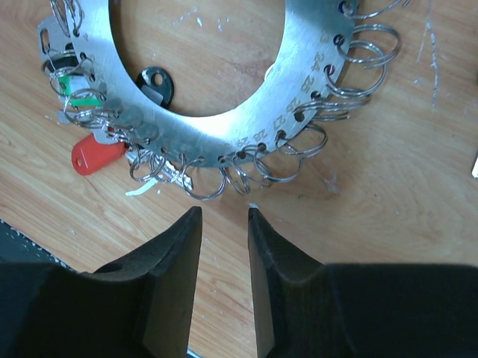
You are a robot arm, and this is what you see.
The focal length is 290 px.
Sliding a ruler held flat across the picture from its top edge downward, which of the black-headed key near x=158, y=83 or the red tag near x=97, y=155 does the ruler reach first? the black-headed key
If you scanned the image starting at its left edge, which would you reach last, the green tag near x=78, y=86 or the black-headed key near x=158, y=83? the black-headed key
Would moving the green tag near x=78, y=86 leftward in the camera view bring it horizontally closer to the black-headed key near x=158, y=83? no
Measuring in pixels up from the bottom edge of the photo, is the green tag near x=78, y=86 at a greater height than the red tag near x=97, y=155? yes
